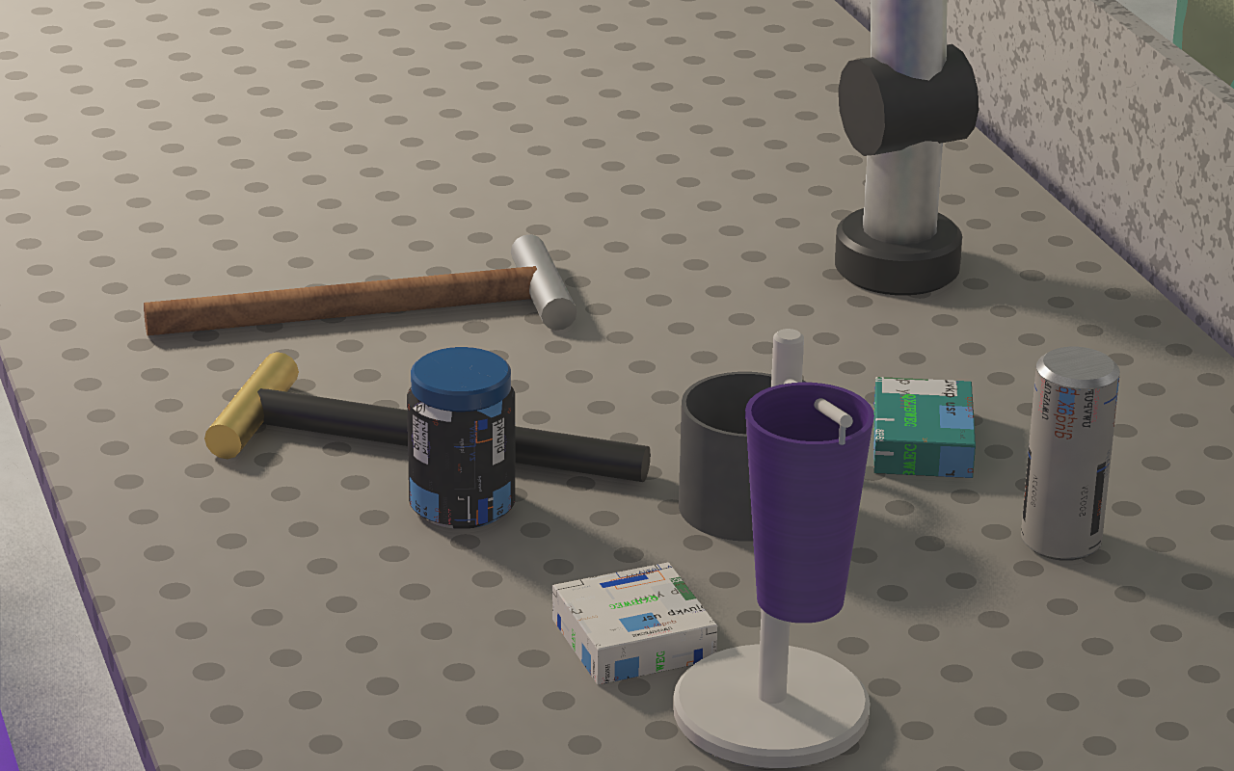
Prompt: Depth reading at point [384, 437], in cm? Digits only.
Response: 211

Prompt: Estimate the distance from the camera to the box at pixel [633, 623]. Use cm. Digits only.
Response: 188

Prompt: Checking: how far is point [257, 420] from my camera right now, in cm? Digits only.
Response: 212

